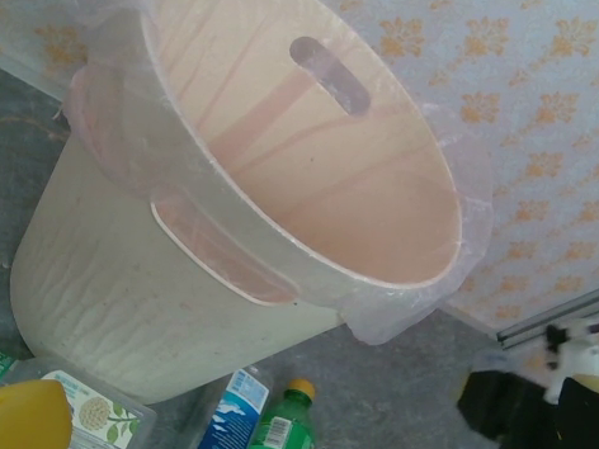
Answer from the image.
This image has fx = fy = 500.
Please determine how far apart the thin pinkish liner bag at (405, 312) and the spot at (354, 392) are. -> 38.9 centimeters
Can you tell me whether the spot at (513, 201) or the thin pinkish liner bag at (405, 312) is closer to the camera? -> the thin pinkish liner bag at (405, 312)
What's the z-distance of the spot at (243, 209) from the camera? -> 22.3 centimeters
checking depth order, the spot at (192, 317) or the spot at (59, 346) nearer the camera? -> the spot at (192, 317)
